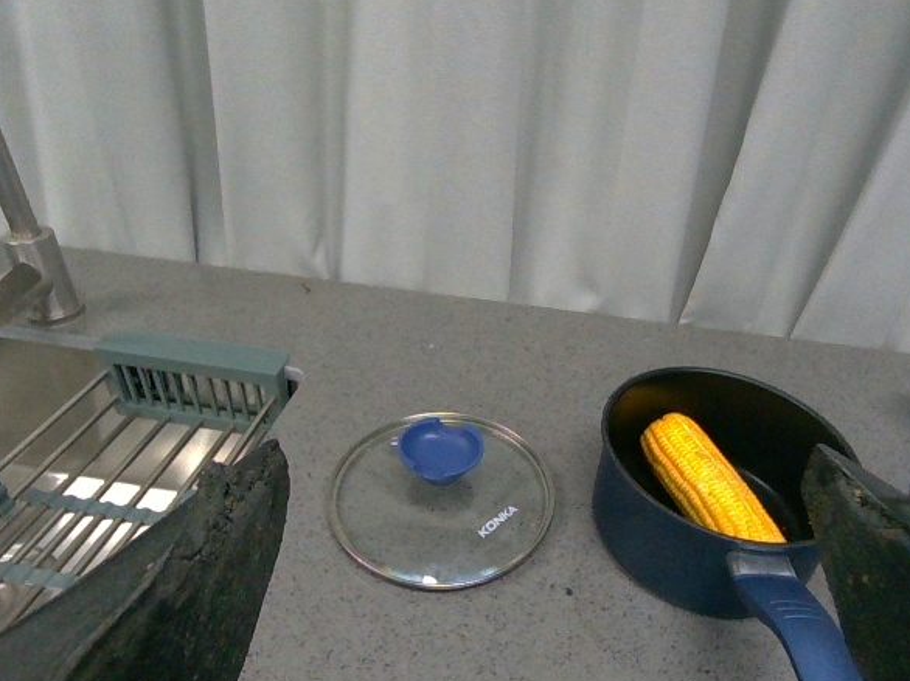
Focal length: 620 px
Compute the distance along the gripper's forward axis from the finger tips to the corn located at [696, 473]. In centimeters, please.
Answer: 24.4 cm
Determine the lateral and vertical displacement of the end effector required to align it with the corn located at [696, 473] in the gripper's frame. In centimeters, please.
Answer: right by 13.5 cm / down by 21.6 cm
